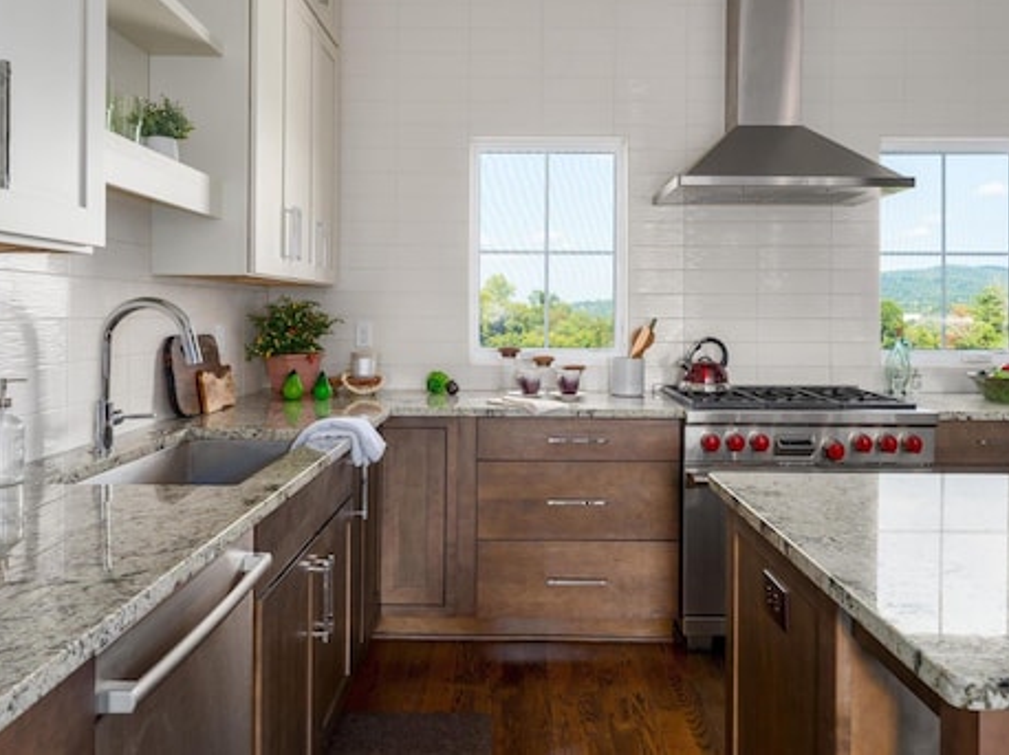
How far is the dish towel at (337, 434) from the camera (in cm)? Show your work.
Edges: (299, 432), (384, 454)
Physical size ≈ 23.8 cm
Size in the image = √((384 − 299)² + (454 − 432)²) = 88 px
Focal length ≈ 850 px
Distance = focal length × physical size / size in the image = 850 × 23.8 / 88 = 229.9 cm
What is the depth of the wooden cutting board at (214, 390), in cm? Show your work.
Edges: (216, 367), (216, 412)
Physical size ≈ 14.9 cm
Size in the image = 412 − 367 = 45 px
Distance = focal length × physical size / size in the image = 850 × 14.9 / 45 = 281.4 cm
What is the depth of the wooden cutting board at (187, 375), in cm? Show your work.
Edges: (198, 334), (198, 416)
Physical size ≈ 25.2 cm
Size in the image = 416 − 334 = 82 px
Distance = focal length × physical size / size in the image = 850 × 25.2 / 82 = 261.2 cm
